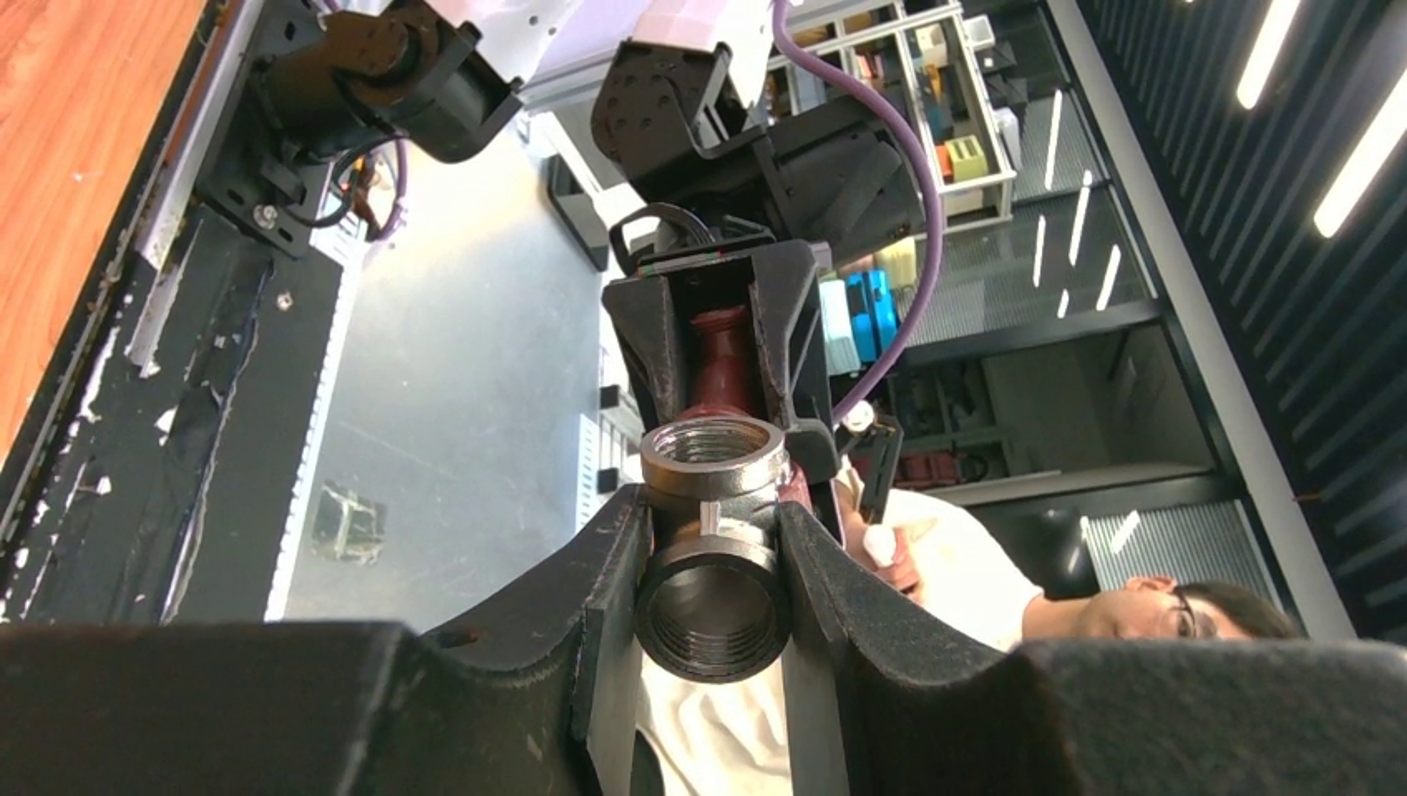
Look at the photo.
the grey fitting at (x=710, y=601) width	1.7 centimetres
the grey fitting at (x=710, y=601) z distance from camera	11.2 centimetres
